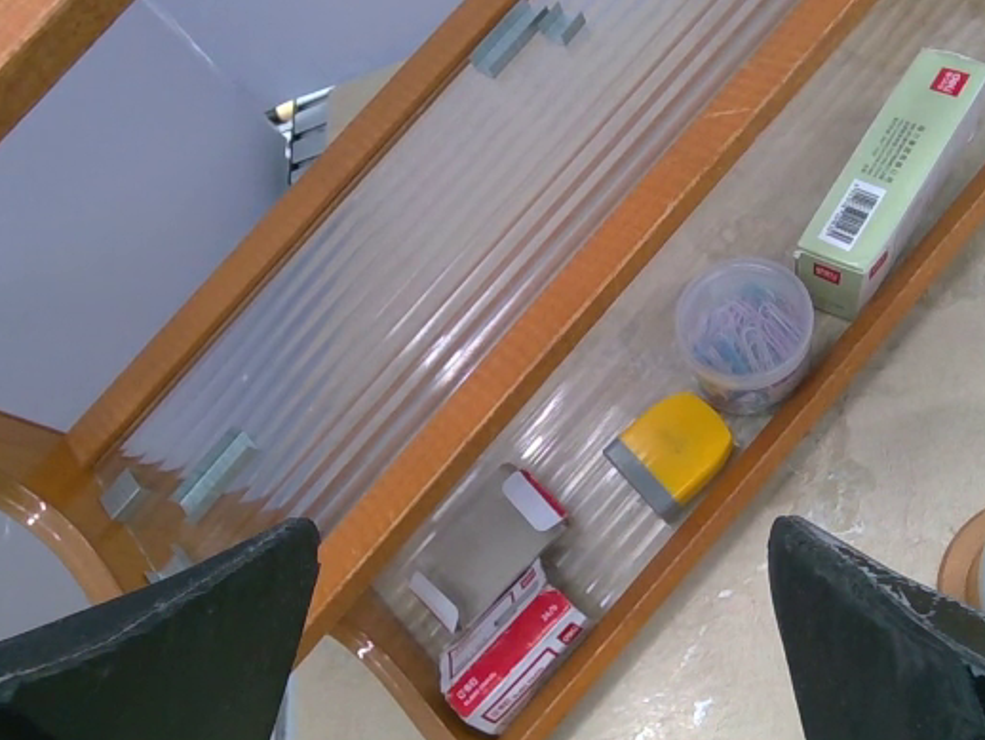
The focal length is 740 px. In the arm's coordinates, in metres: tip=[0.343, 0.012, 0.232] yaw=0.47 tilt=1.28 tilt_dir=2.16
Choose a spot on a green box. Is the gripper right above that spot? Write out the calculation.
Green box: pixel (852, 242)
Spot straight below the gripper: (720, 649)
Error right in the image ≈ 0.080 m
Error up in the image ≈ 0.158 m
Image right, in the arm's axes = (cos(yaw), sin(yaw)) = (cos(0.47), sin(0.47)) = (0.892, 0.453)
Image up, in the arm's axes = (-sin(yaw), cos(yaw)) = (-0.453, 0.892)
Move = error right × image right + error up × image up = 0.080 × (0.892, 0.453) + 0.158 × (-0.453, 0.892) = (0.000, 0.177) m
New position = tip + move = (0.343, 0.012) + (0.000, 0.177) = (0.343, 0.189) m
Length of the move = √(0.000² + 0.177²) = 0.177 m
Lined up (within 0.02 m)? 0.177 ≥ 0.02, so no
